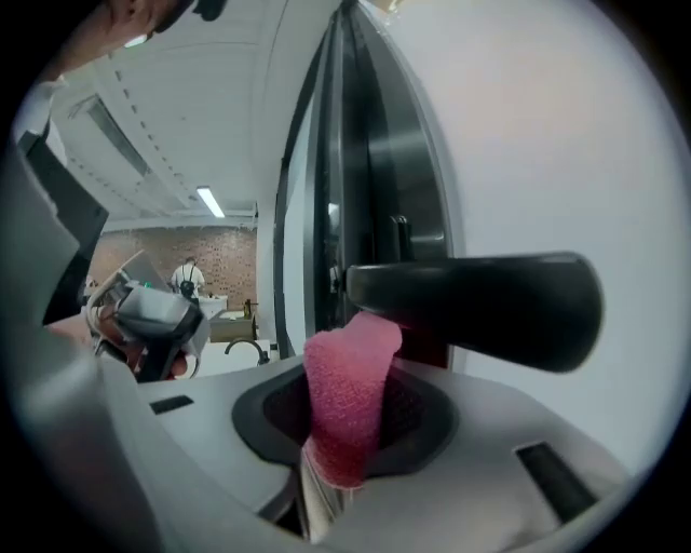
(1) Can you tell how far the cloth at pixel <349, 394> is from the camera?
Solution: 0.07 meters
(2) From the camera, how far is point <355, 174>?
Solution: 0.16 meters
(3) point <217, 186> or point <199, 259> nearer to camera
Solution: Point <217, 186>
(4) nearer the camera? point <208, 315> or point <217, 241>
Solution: Point <208, 315>
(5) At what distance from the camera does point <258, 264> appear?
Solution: 2.36 meters
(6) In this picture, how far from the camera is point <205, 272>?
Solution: 2.88 meters
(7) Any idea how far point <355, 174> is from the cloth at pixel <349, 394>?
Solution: 0.19 meters
